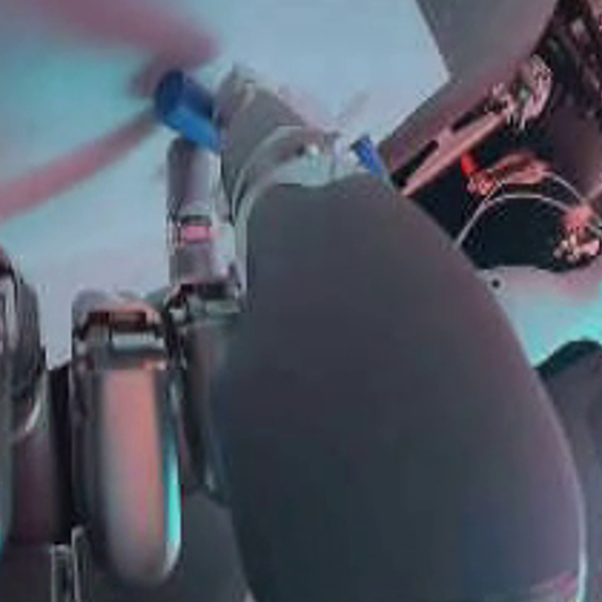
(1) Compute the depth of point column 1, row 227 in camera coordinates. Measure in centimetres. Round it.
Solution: 11 cm
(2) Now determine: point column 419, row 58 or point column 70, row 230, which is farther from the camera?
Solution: point column 419, row 58
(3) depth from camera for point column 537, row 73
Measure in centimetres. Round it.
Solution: 111 cm
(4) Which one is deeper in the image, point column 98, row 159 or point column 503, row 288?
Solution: point column 503, row 288
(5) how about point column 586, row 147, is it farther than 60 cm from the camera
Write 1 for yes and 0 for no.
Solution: 1
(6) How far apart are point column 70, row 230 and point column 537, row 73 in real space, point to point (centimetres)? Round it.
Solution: 147 cm
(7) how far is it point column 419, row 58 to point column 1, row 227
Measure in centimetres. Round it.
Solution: 25 cm
